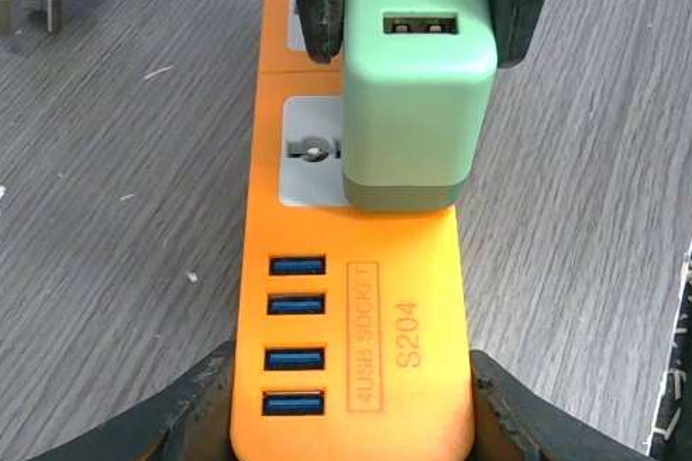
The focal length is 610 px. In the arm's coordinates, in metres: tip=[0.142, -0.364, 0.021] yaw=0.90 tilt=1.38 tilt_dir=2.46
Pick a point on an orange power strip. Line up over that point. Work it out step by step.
Orange power strip: pixel (351, 423)
Going straight down, the gripper lands at: (351, 363)
Offset right in the picture ≈ 0.000 m
Offset up in the picture ≈ -0.022 m
Picture right, in the arm's axes = (cos(yaw), sin(yaw)) = (cos(0.90), sin(0.90)) = (0.622, 0.783)
Picture up, in the arm's axes = (-sin(yaw), cos(yaw)) = (-0.783, 0.622)
Move = offset right × picture right + offset up × picture up = 0.000 × (0.622, 0.783) + (-0.022) × (-0.783, 0.622) = (0.017, -0.014) m
New position = tip + move = (0.142, -0.364) + (0.017, -0.014) = (0.159, -0.378) m
Distance to move = √(0.017² + (-0.014)²) = 0.022 m
Lined up already (within 0.02 m)? 0.022 ≥ 0.02, so no
